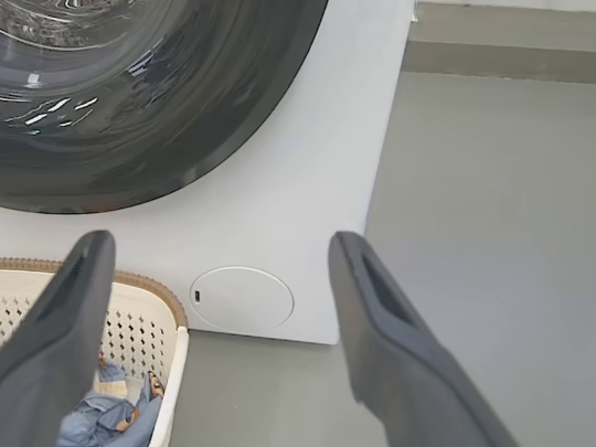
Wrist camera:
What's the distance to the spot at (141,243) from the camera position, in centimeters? 50.2 cm
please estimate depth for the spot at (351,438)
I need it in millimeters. 544 mm
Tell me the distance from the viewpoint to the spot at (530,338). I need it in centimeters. 66.0 cm
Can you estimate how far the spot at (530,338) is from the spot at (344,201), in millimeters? 321 mm
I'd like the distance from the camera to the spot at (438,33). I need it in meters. 1.156 m
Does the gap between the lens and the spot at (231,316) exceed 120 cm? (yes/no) No
